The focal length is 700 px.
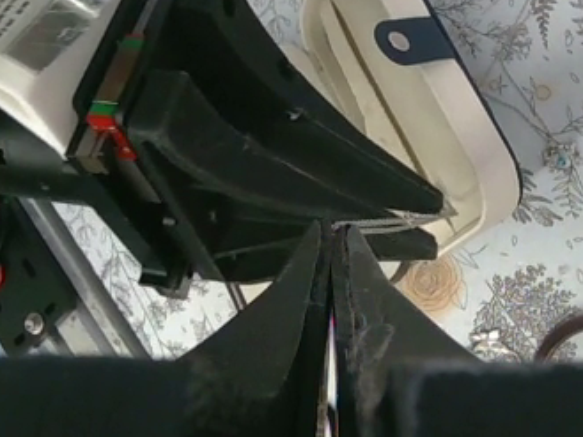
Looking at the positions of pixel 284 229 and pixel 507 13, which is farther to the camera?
pixel 507 13

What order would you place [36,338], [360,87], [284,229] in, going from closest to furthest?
[284,229]
[360,87]
[36,338]

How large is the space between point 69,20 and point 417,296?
0.298 meters

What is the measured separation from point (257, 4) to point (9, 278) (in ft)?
0.875

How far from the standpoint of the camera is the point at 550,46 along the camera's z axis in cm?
37.9

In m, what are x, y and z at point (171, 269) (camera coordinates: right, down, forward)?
(-0.042, 0.017, 0.249)

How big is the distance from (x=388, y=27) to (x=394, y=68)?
59mm

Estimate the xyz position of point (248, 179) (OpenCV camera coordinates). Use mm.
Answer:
(-12, -12, 207)

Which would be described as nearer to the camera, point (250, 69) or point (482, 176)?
point (250, 69)

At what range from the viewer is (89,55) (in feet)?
0.625

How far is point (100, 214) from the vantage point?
0.221 meters

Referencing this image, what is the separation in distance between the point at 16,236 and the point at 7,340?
0.075m

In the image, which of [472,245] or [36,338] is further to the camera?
[36,338]

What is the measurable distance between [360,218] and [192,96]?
7.4 centimetres

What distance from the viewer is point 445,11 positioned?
40.3 cm

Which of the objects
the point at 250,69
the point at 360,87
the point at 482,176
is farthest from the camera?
the point at 360,87

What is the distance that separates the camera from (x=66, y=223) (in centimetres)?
51.5

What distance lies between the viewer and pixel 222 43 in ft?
0.675

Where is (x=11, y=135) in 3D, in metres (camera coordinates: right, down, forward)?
(-0.087, -0.026, 0.221)

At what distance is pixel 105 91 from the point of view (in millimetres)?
188

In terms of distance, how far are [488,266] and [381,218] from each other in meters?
0.179

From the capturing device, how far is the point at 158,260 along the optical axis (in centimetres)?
24.2

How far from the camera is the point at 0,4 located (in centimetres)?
15.1
